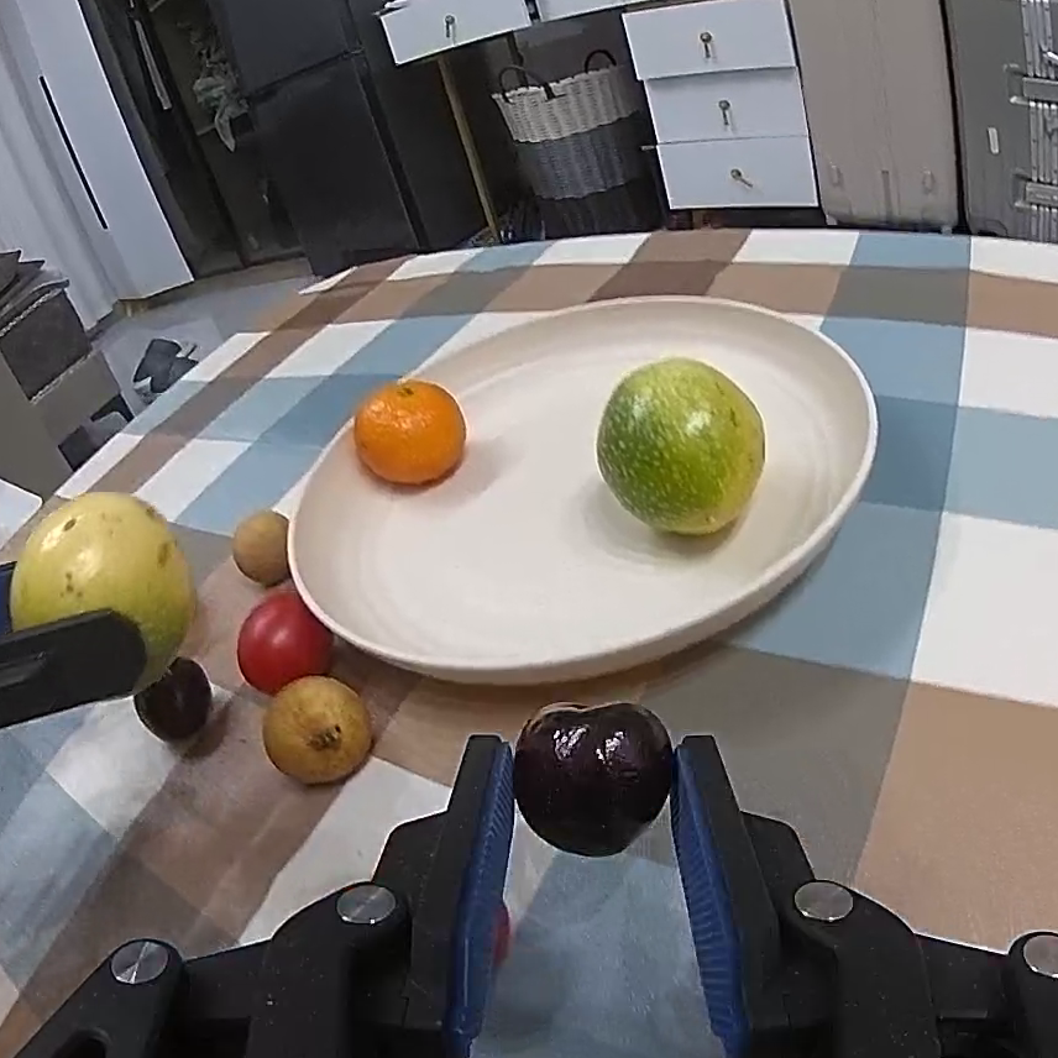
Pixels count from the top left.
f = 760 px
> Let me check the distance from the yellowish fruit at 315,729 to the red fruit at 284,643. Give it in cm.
4.3 cm
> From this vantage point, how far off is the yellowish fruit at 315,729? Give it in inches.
Depth: 7.7 in.
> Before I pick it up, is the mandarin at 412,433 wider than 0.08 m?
no
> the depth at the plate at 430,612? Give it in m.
Maybe 0.249 m.
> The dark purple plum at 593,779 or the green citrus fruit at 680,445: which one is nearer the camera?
Should be the dark purple plum.
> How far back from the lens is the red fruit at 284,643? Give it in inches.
About 8.9 in from the camera.
